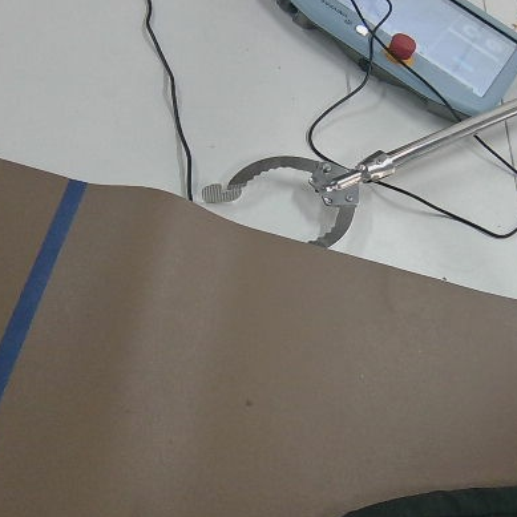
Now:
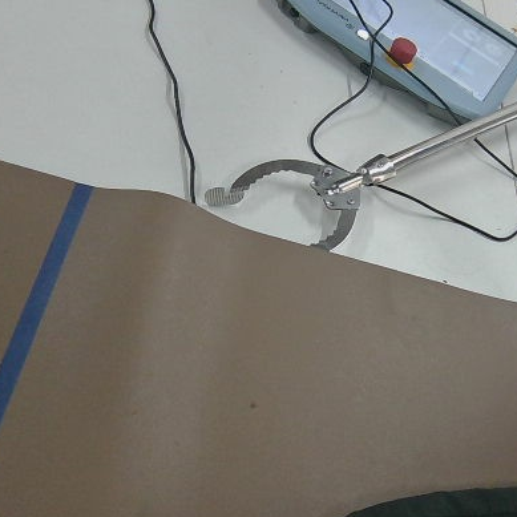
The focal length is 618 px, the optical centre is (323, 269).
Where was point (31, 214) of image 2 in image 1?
[24, 211]
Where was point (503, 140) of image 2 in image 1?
[503, 136]
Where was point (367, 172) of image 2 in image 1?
[366, 168]
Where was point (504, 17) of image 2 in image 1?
[504, 14]
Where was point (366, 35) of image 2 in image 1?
[365, 31]
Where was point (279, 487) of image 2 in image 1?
[275, 486]
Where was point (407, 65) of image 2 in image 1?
[406, 61]
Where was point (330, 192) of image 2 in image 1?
[328, 188]
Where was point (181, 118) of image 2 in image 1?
[178, 115]
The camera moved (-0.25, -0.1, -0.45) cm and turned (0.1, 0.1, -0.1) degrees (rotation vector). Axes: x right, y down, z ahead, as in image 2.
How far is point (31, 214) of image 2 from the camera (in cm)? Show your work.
Match in image 1: (24, 211)
Lens distortion: small
Without the rotation = (24, 211) rotated by (-0.1, -0.1, 0.1) degrees = (23, 212)
Shift in x = 23 − 31 = -8 px, too small to triangulate
Depth by eye ≈ 34.6 cm
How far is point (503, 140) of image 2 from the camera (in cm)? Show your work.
Match in image 1: (503, 136)
Lens distortion: small
Without the rotation = (503, 136) rotated by (-0.1, -0.1, 0.1) degrees = (502, 138)
Shift in y = 138 − 140 = -2 px, too small to triangulate
Depth by eye ≈ 74.0 cm
